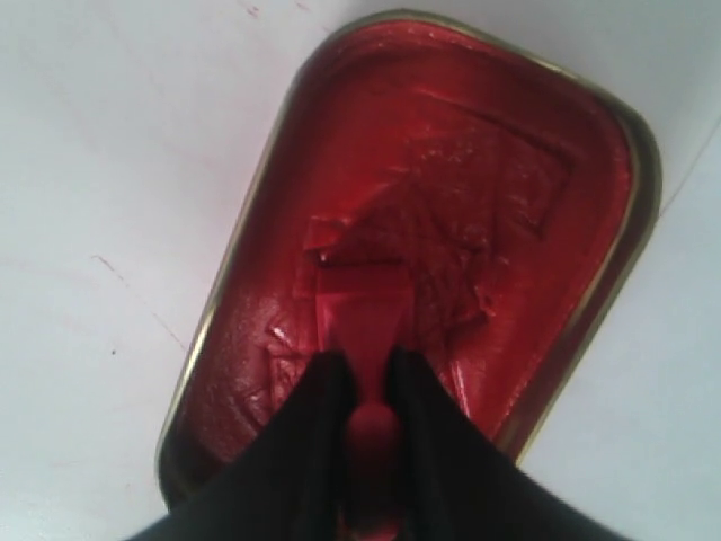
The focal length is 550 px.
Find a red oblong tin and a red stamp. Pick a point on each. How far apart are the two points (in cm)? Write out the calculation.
Red oblong tin: at (428, 225), depth ≈ 12.9 cm
Red stamp: at (359, 316), depth ≈ 11.5 cm
Difference in the image plane ≈ 2.5 cm
Depth difference = 12.9 − 11.5 = 1.4 cm
Distance = √(difference in the image plane² + depth difference²) = √(2.5² + 1.4²) = 2.9 cm
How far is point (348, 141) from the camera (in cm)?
12.2
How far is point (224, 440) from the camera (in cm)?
14.1
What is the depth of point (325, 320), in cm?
11.6
